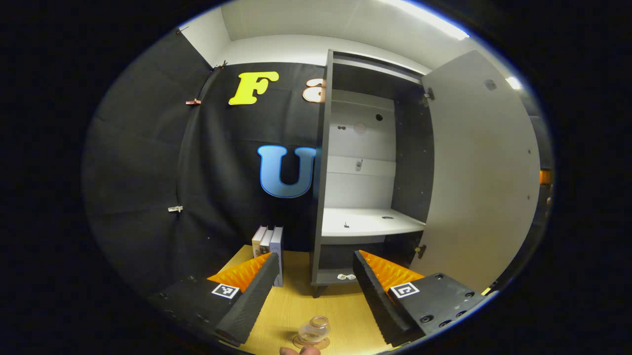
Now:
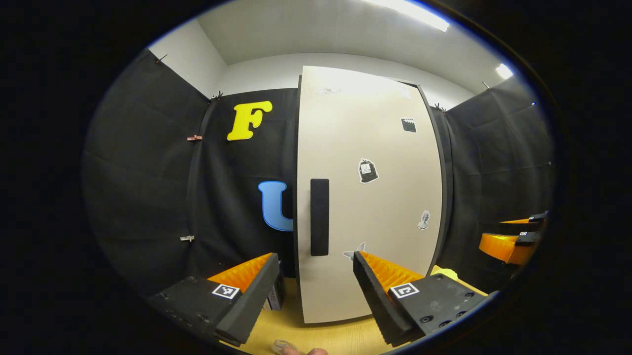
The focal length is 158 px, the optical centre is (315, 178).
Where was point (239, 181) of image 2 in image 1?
[237, 145]
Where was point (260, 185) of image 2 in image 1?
[260, 149]
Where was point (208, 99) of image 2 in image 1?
[211, 68]
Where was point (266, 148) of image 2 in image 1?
[268, 113]
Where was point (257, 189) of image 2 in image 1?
[256, 153]
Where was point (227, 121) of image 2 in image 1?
[230, 87]
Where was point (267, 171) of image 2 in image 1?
[268, 135]
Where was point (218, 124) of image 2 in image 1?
[220, 89]
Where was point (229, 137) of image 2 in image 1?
[231, 101]
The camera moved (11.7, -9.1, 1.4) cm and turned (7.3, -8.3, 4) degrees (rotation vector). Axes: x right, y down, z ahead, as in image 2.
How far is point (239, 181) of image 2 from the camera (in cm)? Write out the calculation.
Same point in image 1: (237, 145)
Lens distortion: too large to triangulate
Estimated depth ~ 81.3 cm
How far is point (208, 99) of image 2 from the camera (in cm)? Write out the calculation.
Same point in image 1: (211, 68)
Lens distortion: too large to triangulate
Estimated depth ~ 86.6 cm
